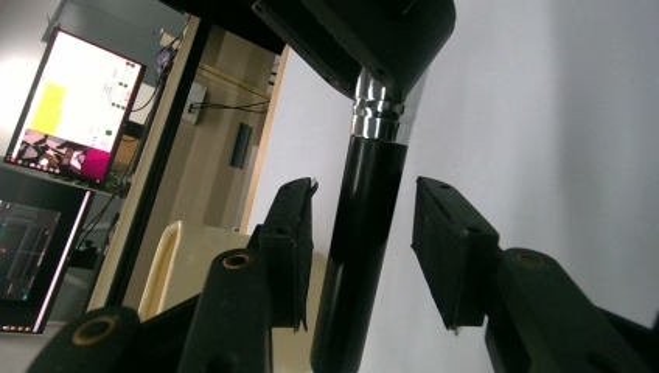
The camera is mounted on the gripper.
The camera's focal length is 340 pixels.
Check the length of the monitor near (86,86). close to 0.59 m
At what distance from the camera does the monitor near (86,86) appear? The camera is 1.47 m from the monitor near (86,86).
